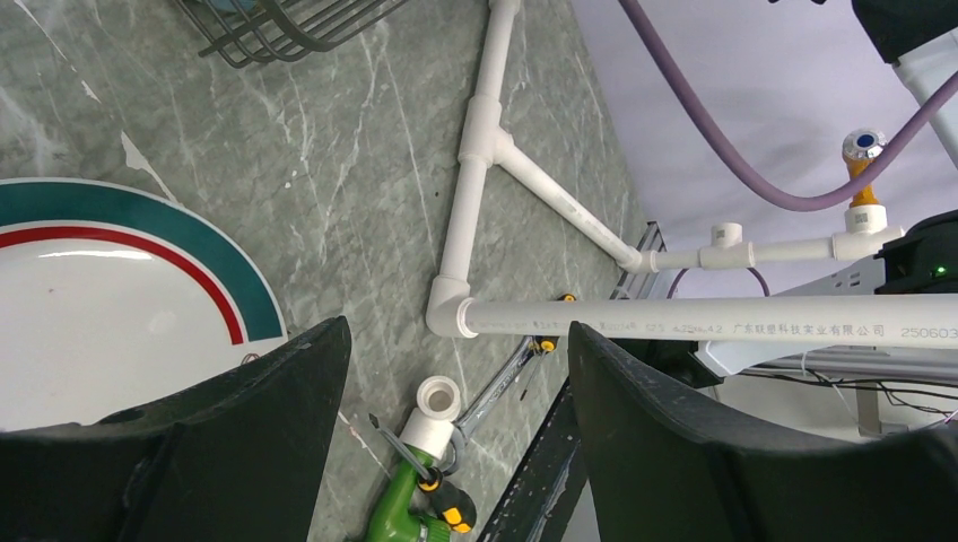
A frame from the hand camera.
### Relative to the dish rack at pixel (287, 31), is the camera's pointing error a leftward one?
No

### If someone looks at this photo as it is, which side, right or left, should they search for the white pipe at pixel (893, 321)?
Right

